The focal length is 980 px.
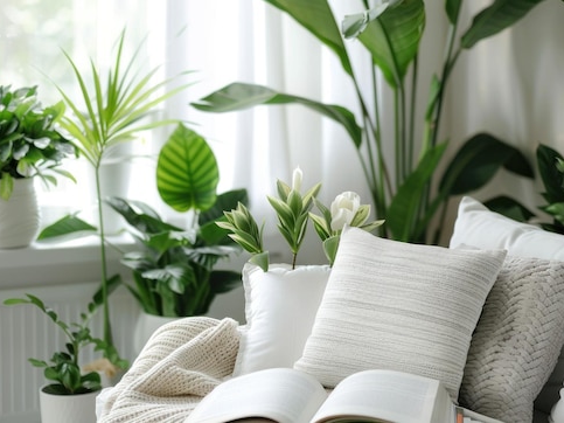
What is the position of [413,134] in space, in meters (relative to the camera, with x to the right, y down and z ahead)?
(0.50, -0.29, 3.71)

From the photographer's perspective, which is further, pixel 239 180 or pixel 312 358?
pixel 239 180

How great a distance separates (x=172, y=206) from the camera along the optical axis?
3.10 meters

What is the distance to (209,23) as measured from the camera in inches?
128

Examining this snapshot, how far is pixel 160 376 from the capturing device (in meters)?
2.00

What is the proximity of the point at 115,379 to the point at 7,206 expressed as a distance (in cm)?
65

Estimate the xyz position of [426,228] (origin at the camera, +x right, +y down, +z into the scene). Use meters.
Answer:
(0.55, 0.06, 3.75)

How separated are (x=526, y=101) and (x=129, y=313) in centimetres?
158

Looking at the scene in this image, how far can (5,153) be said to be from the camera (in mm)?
2785

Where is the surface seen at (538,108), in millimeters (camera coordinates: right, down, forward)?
(897, -361, 3447)

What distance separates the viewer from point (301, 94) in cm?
347

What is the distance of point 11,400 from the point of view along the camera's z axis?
307 centimetres

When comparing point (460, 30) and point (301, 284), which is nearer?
point (301, 284)

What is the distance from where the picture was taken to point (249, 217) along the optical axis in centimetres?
218

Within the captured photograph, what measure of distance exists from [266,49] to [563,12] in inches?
39.6

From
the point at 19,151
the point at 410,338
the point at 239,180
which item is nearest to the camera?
the point at 410,338

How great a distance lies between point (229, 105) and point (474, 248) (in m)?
1.11

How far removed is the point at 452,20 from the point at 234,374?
5.34 feet

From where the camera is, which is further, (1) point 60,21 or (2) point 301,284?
(1) point 60,21

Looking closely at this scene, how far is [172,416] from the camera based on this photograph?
1.85m

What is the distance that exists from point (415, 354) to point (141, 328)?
4.75ft

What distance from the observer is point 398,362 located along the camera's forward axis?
74.2 inches

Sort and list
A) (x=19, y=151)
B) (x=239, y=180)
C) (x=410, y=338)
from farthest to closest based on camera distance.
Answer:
(x=239, y=180)
(x=19, y=151)
(x=410, y=338)
